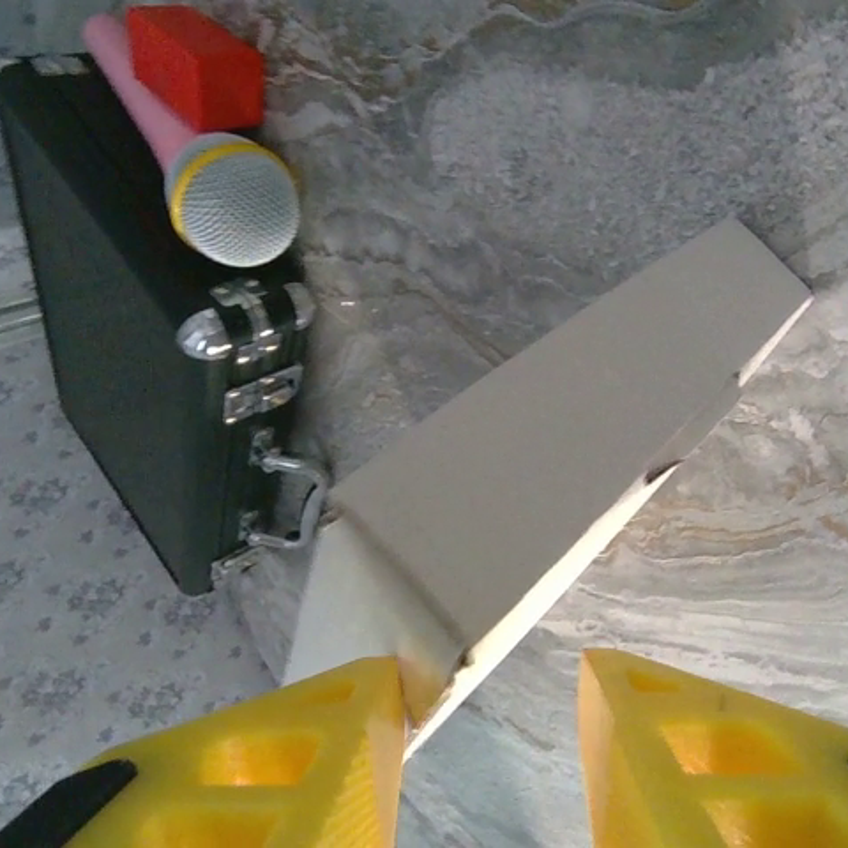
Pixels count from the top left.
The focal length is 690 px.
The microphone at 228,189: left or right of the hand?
left
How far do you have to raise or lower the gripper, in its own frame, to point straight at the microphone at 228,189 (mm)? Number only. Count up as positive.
40
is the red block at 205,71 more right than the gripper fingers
No.
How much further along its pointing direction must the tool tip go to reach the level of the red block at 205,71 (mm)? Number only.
236
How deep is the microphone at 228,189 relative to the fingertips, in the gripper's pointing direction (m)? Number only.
0.220
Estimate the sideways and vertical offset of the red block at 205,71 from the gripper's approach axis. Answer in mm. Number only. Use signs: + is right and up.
-111, 83
